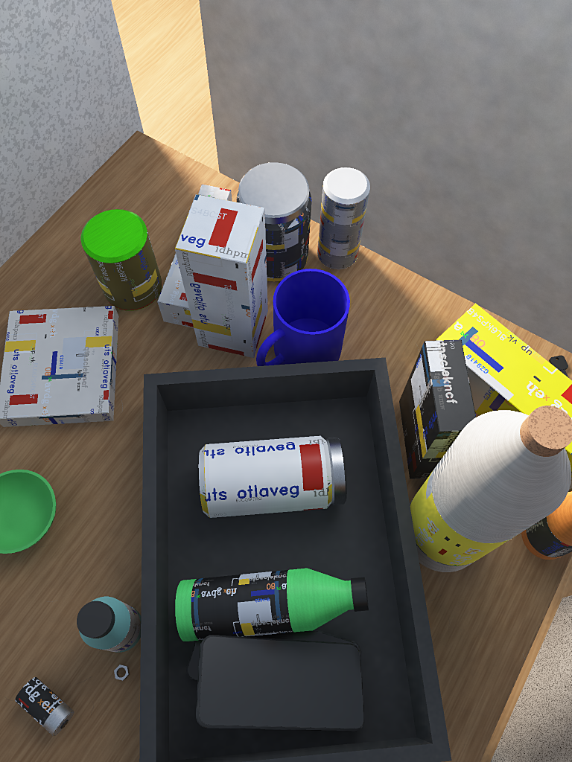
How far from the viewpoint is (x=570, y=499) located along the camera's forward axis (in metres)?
0.61

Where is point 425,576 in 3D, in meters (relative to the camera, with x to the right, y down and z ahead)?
(0.146, 0.204, 0.681)

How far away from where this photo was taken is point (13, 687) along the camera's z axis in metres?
0.63

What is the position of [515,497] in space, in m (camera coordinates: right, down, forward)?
(0.161, 0.082, 0.458)

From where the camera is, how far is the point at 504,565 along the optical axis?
2.252 feet

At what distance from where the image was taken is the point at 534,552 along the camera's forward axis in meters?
0.69

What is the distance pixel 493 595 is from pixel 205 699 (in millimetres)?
308

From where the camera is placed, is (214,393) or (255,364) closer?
(214,393)

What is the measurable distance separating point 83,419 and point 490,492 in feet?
1.53

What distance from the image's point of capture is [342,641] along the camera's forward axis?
64.4 centimetres

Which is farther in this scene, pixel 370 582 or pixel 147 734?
pixel 370 582

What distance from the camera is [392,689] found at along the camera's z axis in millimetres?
633

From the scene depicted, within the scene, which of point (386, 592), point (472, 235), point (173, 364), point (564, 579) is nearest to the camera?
point (386, 592)

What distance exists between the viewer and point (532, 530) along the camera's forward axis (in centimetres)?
66.9

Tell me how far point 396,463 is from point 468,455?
180mm

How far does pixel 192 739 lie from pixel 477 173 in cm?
78.1

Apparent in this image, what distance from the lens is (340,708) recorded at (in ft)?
1.97
